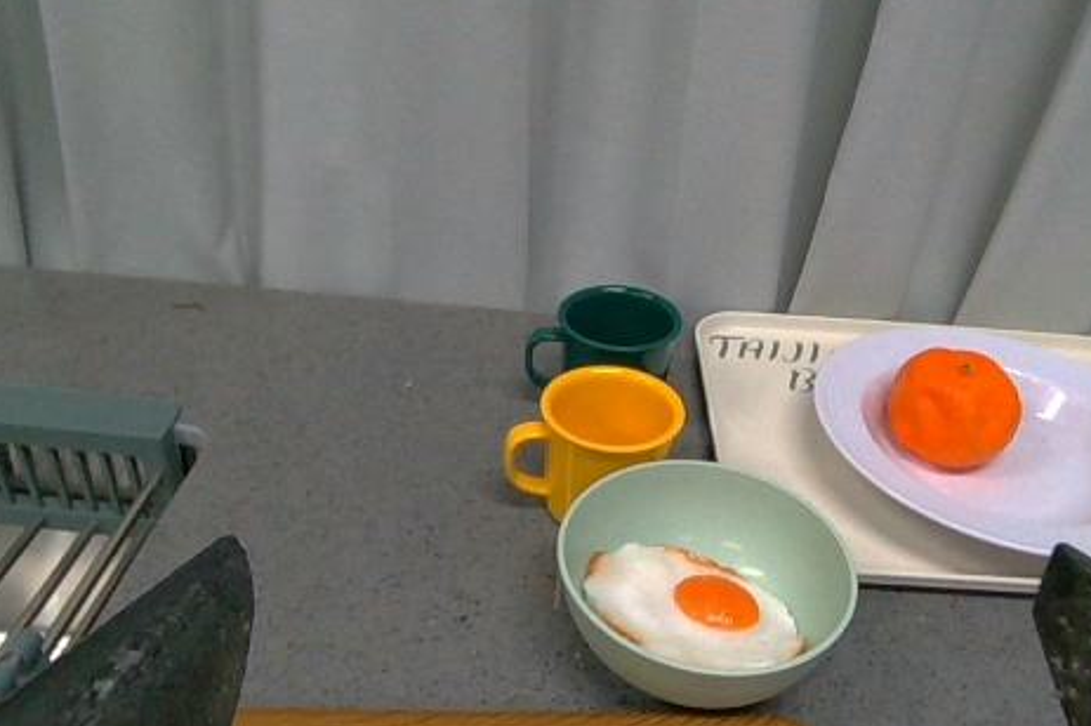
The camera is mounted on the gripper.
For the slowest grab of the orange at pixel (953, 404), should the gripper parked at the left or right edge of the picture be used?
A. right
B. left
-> B.
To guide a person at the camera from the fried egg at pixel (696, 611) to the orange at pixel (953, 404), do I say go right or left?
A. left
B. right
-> B.
